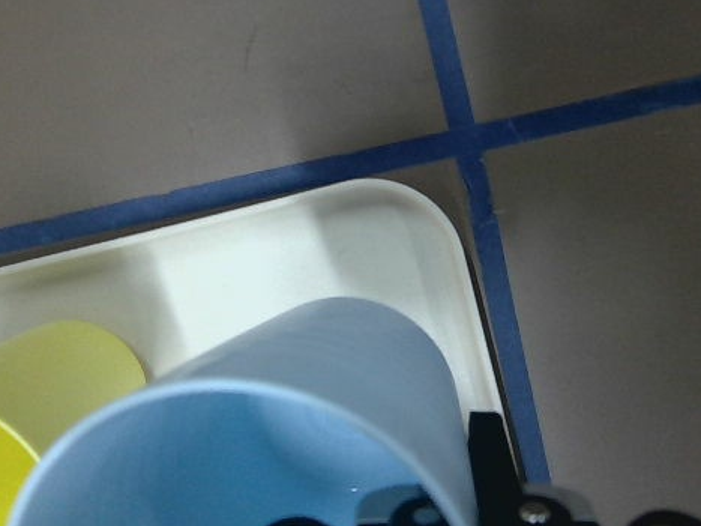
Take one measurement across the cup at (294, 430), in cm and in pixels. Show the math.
True size ≈ 7.8 cm
Edges: (71, 430), (464, 430)
Size in pixels = 464 - 71 = 393 px
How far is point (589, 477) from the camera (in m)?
0.284
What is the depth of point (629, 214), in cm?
26.1
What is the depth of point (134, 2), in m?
0.255
